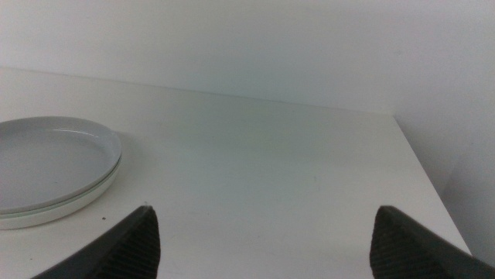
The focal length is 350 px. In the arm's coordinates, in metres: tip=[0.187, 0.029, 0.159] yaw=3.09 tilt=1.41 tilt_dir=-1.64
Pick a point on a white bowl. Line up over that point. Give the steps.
White bowl: pixel (54, 215)
Going straight down, the gripper lands: below the picture
Offset right in the picture ≈ -0.172 m
Offset up in the picture ≈ 0.163 m
Picture right, in the arm's axes = (cos(yaw), sin(yaw)) = (cos(3.09), sin(3.09)) = (-0.999, 0.052)
Picture up, in the arm's axes = (-sin(yaw), cos(yaw)) = (-0.052, -0.999)
Move = offset right * picture right + offset up * picture up = -0.172 * (-0.999, 0.052) + 0.163 * (-0.052, -0.999) = (0.163, -0.172) m
Target = tip + move = (0.187, 0.029) + (0.163, -0.172) = (0.350, -0.143) m
Length of the move = sqrt(0.163^2 + (-0.172)^2) = 0.237 m
Lined up before the move (within 0.02 m)? 0.237 >= 0.02, so no
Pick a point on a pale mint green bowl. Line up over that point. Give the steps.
Pale mint green bowl: pixel (89, 197)
Going straight down, the gripper lands: below the picture
Offset right in the picture ≈ -0.150 m
Offset up in the picture ≈ 0.191 m
Picture right, in the arm's axes = (cos(yaw), sin(yaw)) = (cos(3.09), sin(3.09)) = (-0.999, 0.052)
Picture up, in the arm's axes = (-sin(yaw), cos(yaw)) = (-0.052, -0.999)
Move = offset right * picture right + offset up * picture up = -0.150 * (-0.999, 0.052) + 0.191 * (-0.052, -0.999) = (0.140, -0.199) m
Target = tip + move = (0.187, 0.029) + (0.140, -0.199) = (0.327, -0.170) m
Length of the move = sqrt(0.140^2 + (-0.199)^2) = 0.243 m
Lined up before the move (within 0.02 m)? 0.243 >= 0.02, so no
